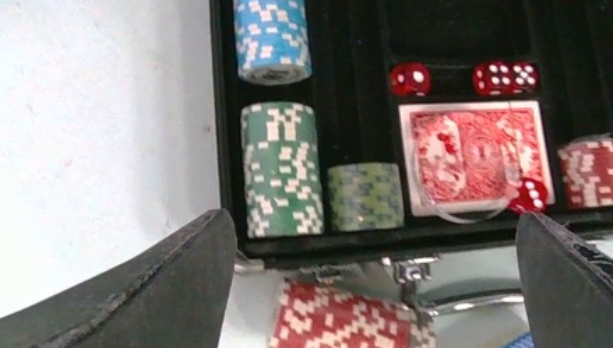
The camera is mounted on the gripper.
camera to the briefcase @ <454, 14> distance pls
Use a full sentence.

From the viewpoint of this photo, the briefcase @ <454, 14> is 38.0 centimetres away.

Depth ordering question: the point at <186, 256> in front of the point at <538, 192> relative to the camera?

yes

distance camera the point at <150, 112>
Use a full sentence.

The camera is separated from the point at <150, 112> by 35.1 centimetres.

Which is farther out, the point at <388, 317> or the point at <490, 51>? Use a full sentence.

Seen from the camera, of the point at <388, 317> and the point at <490, 51> the further one is the point at <490, 51>.

How far does the camera sit from the point at <384, 315>? Use a full sentence.

The camera sees the point at <384, 315> at a depth of 30.9 centimetres.

Depth of the point at <581, 144> from the viewer? Use a full sentence.

Looking through the camera, the point at <581, 144> is about 33.6 centimetres away.

What's the straight distance from the point at <150, 112> over to the briefcase @ <454, 14>? Use a full sentence.

The point at <150, 112> and the briefcase @ <454, 14> sit about 19.8 centimetres from each other.

